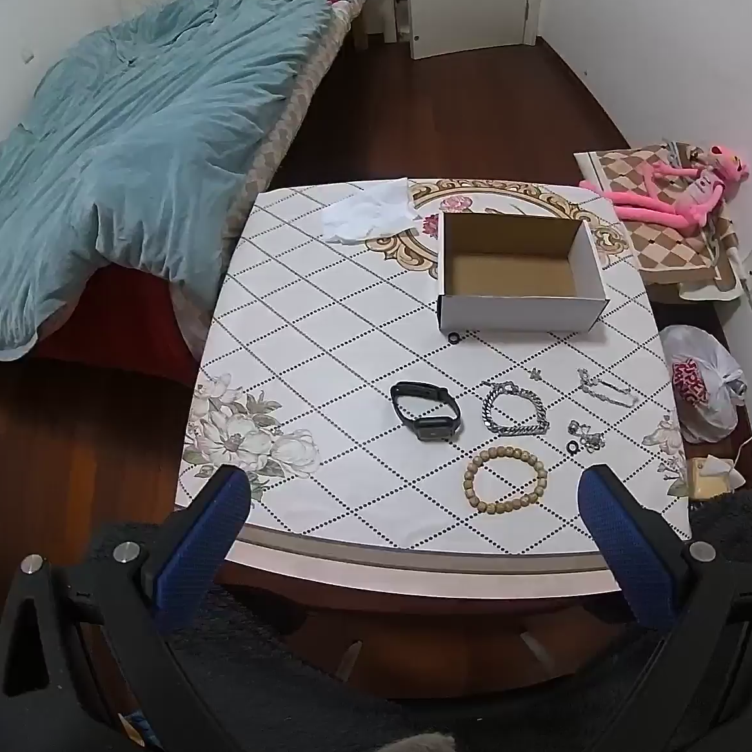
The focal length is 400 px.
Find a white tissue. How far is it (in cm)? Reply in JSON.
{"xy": [376, 211], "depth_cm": 52.9}
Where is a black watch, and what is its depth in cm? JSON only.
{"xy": [429, 427], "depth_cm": 37.0}
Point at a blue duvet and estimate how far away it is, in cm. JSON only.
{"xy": [128, 156], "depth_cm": 40.6}
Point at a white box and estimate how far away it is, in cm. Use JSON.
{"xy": [508, 269], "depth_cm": 48.4}
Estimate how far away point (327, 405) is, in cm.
41.4
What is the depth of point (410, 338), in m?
0.45
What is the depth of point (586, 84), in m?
1.44
